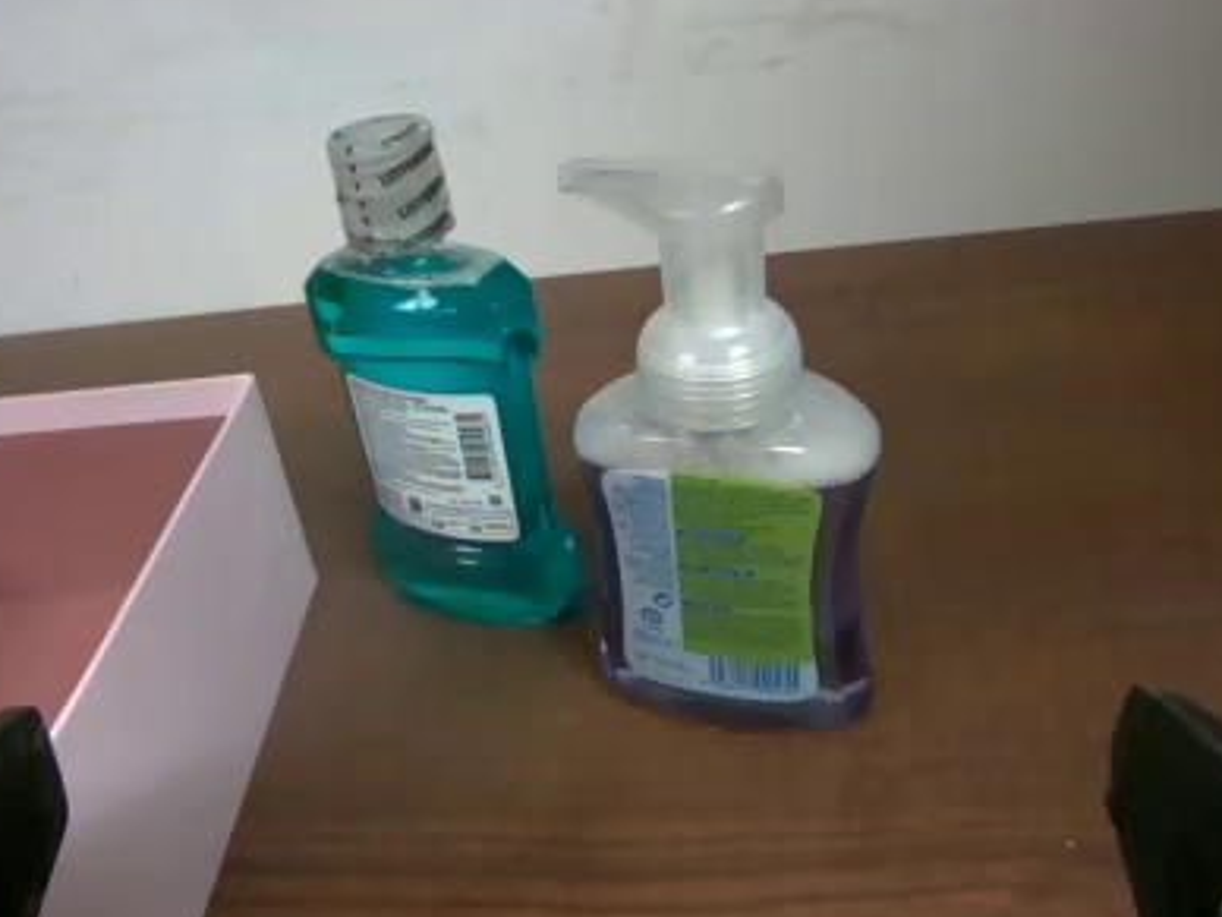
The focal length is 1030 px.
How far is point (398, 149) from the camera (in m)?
0.29
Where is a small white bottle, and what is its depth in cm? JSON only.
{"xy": [729, 442], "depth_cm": 26.0}
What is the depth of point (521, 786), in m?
0.30
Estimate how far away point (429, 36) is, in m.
0.56
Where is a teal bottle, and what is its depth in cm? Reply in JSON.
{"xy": [420, 300], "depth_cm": 29.9}
